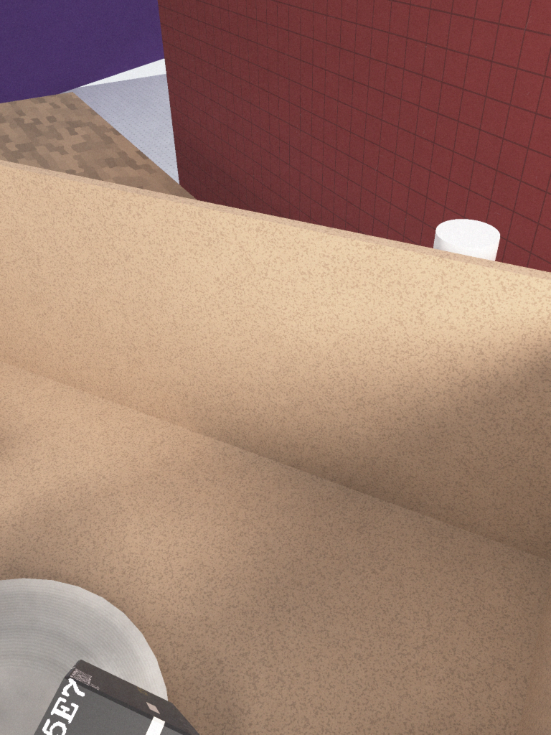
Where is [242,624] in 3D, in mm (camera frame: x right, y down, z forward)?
(-17, 130, 322)

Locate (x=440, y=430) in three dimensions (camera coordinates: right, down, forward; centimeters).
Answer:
(8.6, 3.3, 33.0)

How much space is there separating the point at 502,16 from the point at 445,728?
20.01 inches

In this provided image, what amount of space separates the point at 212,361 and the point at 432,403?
0.440 ft

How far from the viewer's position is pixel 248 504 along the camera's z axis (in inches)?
15.05

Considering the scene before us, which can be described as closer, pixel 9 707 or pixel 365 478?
pixel 9 707

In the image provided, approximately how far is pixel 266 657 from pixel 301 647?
1.8cm

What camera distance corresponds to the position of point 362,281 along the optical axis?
0.985 feet

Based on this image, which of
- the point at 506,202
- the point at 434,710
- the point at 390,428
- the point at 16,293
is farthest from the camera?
the point at 506,202

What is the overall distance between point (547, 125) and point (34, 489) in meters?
0.468

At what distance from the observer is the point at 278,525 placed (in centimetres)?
36.9

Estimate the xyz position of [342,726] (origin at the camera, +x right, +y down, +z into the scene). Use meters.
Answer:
(0.030, 0.160, 0.283)

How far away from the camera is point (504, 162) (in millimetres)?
555

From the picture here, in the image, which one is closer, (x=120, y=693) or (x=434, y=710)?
(x=120, y=693)

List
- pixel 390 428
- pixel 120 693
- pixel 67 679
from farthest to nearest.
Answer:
pixel 390 428 > pixel 120 693 > pixel 67 679

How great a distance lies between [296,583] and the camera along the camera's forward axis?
1.115 feet

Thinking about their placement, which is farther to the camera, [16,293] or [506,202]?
[506,202]

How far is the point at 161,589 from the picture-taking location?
33.8 centimetres

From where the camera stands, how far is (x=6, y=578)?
34.6cm

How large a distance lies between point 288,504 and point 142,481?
94 millimetres

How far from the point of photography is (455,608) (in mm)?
327

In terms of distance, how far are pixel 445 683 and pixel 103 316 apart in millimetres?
284

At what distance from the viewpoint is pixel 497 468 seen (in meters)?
0.327
